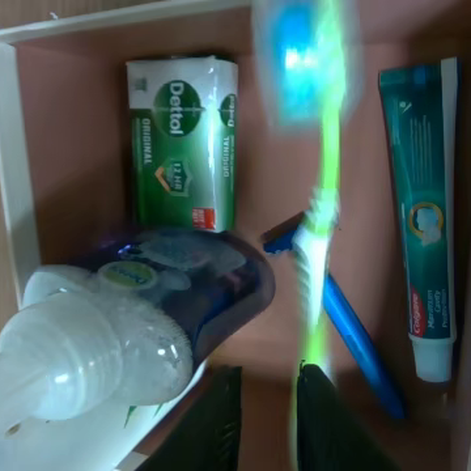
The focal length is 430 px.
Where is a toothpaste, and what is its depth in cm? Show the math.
Position in the image: (419, 87)
Edges: (418, 67), (418, 376)
Size in the image = 376 − 67 = 309 px
Actual size ≈ 14.1 cm
Distance = focal length × actual size / size in the image = 430 × 14.1 / 309 = 19.6 cm
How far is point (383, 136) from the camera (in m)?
0.201
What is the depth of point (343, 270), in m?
0.224
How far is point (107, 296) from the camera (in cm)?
16.1
